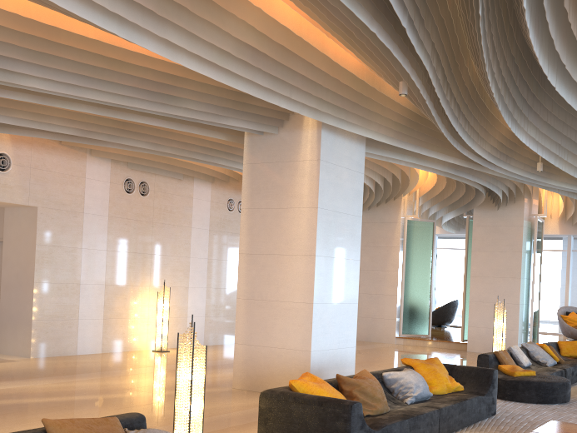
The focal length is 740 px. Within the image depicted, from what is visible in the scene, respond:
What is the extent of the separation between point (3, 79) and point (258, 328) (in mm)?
4416

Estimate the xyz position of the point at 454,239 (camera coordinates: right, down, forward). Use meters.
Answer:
(5.98, 0.83, 26.62)

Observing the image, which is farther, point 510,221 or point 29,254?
point 510,221

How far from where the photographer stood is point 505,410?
30.1 ft

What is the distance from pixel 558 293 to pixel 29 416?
20.6 m

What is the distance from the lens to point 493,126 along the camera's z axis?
10712mm

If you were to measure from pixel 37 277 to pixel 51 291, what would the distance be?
15.1 inches

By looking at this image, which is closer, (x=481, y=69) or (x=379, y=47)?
(x=379, y=47)

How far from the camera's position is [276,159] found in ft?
33.1

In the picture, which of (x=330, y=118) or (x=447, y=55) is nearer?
(x=447, y=55)

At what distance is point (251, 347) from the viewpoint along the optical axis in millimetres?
10000

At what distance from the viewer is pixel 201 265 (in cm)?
1637

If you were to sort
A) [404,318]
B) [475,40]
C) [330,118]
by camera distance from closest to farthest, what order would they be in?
[475,40]
[330,118]
[404,318]

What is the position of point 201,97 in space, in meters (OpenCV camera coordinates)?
(-1.07, -1.45, 9.19)

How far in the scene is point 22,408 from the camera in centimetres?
792

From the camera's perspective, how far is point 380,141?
36.6 ft

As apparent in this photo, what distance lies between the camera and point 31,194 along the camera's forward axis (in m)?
12.6

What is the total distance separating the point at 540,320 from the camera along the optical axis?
80.9ft

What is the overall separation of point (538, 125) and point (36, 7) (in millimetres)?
6199

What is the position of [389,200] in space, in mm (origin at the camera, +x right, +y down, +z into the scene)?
(2617, -414, 19272)

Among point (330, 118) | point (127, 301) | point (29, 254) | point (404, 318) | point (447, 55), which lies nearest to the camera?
point (447, 55)

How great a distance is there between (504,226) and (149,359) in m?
9.38

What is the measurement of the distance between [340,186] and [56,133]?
4.46m
